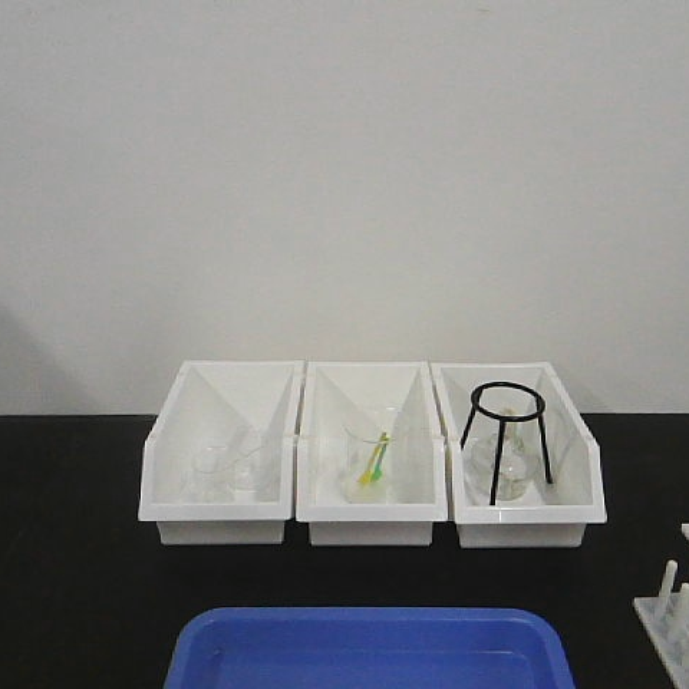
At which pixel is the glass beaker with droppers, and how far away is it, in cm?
(371, 439), 92.2 cm
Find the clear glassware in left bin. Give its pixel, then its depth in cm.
(220, 471), 85.6 cm
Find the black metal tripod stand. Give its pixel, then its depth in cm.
(475, 399), 89.9 cm
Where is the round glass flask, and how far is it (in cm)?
(514, 481), 83.8 cm
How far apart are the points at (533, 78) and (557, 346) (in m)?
0.35
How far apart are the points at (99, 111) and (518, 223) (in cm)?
52.7
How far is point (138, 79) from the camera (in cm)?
82.2
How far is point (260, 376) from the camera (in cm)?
90.3
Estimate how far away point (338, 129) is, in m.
0.84
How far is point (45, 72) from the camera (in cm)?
81.6
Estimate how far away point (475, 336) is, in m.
0.95
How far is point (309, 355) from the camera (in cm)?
96.6
